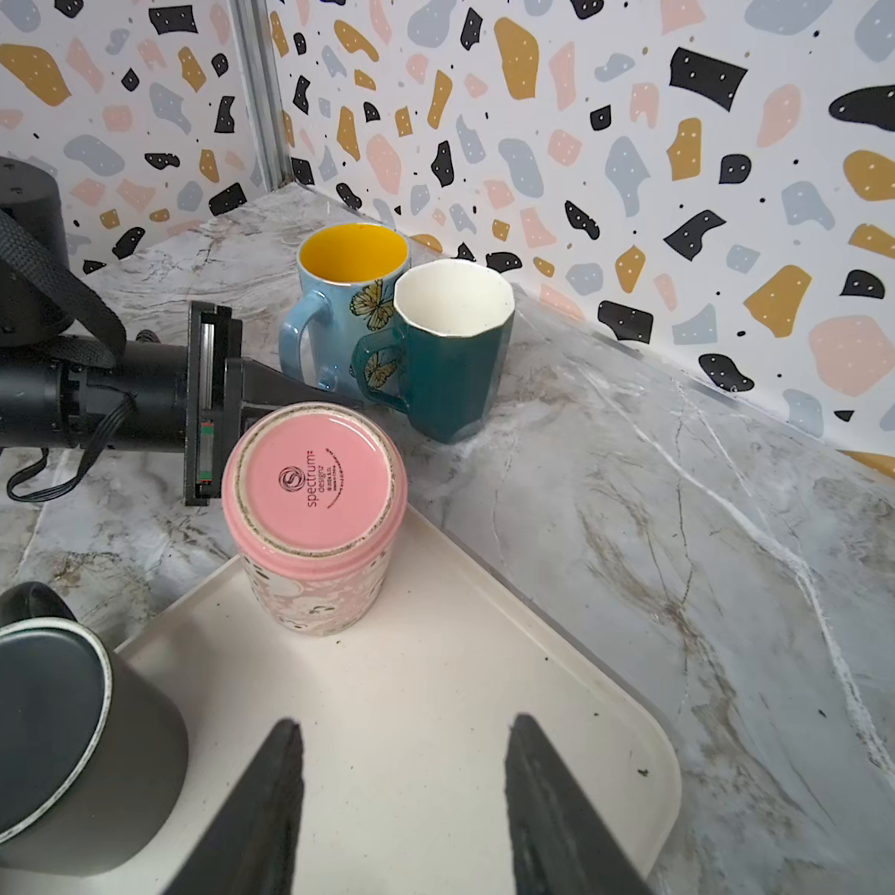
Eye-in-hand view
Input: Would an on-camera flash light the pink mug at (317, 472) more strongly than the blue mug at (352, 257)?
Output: Yes
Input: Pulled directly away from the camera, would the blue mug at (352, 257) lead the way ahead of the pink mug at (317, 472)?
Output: Yes
